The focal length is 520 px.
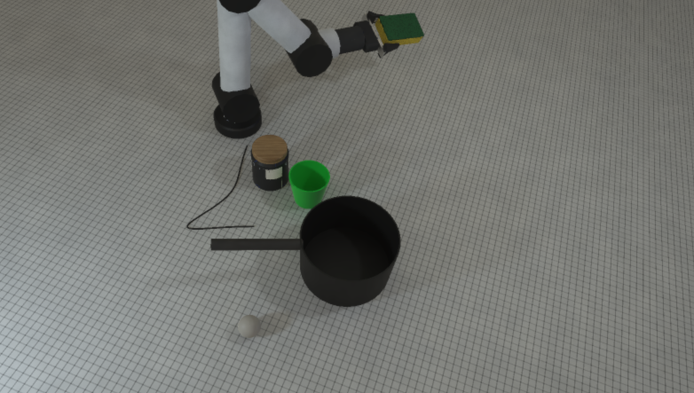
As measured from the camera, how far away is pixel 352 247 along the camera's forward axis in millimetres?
1133

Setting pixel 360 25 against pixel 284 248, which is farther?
pixel 360 25

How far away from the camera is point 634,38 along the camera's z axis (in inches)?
67.99

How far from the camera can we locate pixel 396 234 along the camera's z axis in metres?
1.048

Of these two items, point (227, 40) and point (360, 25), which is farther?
point (360, 25)

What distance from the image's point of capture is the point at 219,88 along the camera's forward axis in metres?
1.224

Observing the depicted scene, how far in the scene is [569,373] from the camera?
101.2 centimetres

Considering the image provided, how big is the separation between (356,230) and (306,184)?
165 millimetres

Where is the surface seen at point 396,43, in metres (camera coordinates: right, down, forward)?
(0.123, -0.384, 1.298)

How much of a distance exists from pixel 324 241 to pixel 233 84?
1.361ft

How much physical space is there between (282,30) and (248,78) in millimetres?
152

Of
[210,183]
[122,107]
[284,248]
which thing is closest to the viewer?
[284,248]

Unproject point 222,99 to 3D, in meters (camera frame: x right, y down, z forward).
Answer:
(-0.291, -0.226, 1.209)

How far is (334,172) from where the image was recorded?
4.134ft

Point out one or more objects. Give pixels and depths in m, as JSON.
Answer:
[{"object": "ball", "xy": [249, 326], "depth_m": 0.966}, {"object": "cup", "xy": [309, 181], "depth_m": 1.209}, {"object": "jar", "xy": [270, 162], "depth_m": 1.125}, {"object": "pot", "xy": [338, 249], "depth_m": 1.126}]

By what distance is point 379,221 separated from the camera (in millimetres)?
1099

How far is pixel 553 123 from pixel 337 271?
2.544 ft

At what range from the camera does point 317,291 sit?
3.405ft
